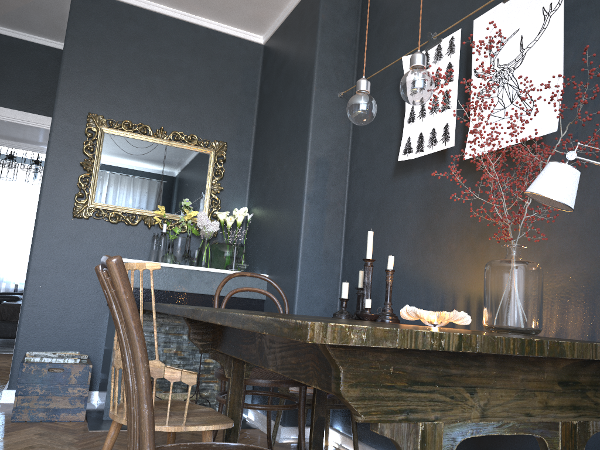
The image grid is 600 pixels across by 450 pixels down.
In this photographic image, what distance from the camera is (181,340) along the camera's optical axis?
3.83m

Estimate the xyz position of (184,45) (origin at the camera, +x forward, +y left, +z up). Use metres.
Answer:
(4.12, 0.92, 1.49)

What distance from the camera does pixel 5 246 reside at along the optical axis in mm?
8399

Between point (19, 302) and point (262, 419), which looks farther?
point (19, 302)

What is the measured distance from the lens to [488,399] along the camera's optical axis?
3.57 ft

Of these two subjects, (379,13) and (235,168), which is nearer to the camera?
(379,13)

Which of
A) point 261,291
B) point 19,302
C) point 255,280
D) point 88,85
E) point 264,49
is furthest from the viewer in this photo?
point 19,302

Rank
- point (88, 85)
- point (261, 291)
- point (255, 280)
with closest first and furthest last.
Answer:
point (261, 291)
point (255, 280)
point (88, 85)

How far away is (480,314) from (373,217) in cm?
102

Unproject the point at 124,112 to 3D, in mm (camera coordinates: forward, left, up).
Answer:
(3874, 1309, 903)

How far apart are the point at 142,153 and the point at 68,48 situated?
0.90 metres

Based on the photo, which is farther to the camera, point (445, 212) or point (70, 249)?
point (70, 249)

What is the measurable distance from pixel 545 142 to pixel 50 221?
3.12 m

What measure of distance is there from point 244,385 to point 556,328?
122cm

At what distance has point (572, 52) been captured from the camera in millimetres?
1906

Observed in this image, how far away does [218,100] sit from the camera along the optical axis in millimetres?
4194

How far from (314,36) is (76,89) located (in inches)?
69.4

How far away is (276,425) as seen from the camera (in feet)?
9.32

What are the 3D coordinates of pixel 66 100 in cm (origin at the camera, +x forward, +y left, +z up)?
(371, 167, 95)

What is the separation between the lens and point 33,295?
3.50 m

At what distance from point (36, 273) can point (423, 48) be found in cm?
285

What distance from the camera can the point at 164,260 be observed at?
3.68 metres

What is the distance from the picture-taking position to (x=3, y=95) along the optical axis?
4568mm
